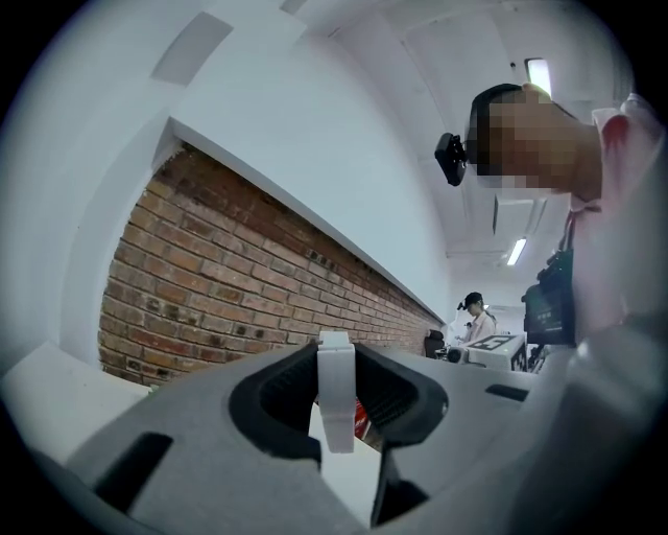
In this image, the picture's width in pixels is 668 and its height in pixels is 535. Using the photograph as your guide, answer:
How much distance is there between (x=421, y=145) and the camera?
4.969 feet

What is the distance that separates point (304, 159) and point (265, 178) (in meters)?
0.185

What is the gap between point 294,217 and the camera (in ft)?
2.245

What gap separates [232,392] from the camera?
0.046 metres

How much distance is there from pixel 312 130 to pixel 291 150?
180 millimetres

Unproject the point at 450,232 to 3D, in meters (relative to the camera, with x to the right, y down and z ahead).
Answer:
(2.315, -0.689, 2.672)

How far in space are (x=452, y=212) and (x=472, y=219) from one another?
42.2 cm

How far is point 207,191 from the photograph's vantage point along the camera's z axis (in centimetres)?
42.8

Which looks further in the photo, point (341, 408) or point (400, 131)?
point (400, 131)

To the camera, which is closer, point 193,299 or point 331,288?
point 193,299

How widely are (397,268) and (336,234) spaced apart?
0.617 m

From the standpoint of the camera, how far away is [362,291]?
3.446ft

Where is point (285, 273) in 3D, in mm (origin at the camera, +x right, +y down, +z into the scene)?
(-213, 28, 662)

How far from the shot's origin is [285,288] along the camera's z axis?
66.0 centimetres

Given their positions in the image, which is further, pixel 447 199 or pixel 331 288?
pixel 447 199

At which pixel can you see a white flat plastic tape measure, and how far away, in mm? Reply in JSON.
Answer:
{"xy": [337, 402], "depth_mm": 88}

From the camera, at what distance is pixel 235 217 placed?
20.02 inches

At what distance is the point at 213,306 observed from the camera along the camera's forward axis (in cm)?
45.8
